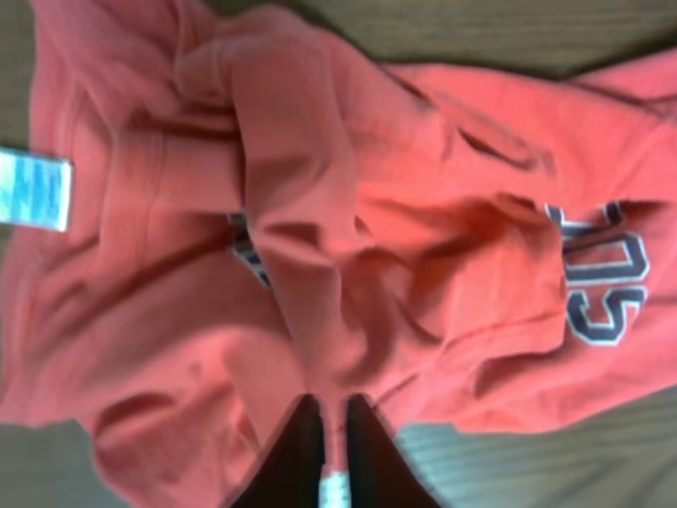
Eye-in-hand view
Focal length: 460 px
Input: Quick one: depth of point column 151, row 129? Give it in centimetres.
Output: That's 21 cm.
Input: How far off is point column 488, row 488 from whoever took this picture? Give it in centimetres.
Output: Around 27 cm.
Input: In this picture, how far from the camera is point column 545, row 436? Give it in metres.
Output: Estimated at 0.28 m.
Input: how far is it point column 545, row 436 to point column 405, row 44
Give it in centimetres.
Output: About 25 cm.
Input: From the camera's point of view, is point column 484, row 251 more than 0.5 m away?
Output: No
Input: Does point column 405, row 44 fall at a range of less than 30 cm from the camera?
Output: Yes
